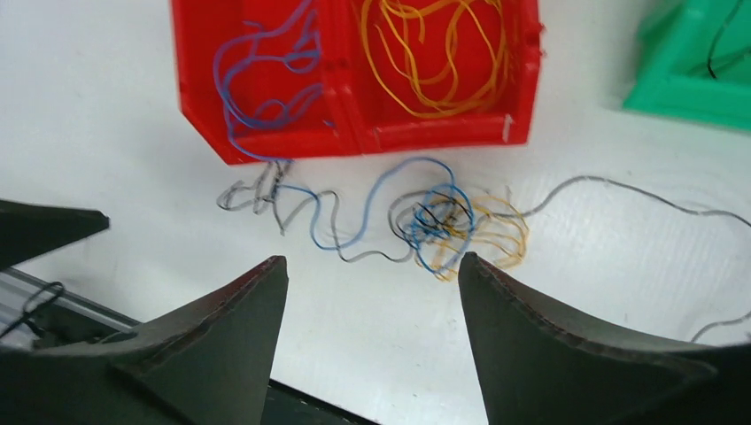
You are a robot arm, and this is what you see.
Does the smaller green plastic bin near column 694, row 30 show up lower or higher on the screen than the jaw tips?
higher
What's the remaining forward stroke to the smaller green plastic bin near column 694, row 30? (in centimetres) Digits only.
12
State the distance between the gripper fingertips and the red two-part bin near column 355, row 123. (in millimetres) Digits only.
141
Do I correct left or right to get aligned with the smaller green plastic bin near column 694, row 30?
right
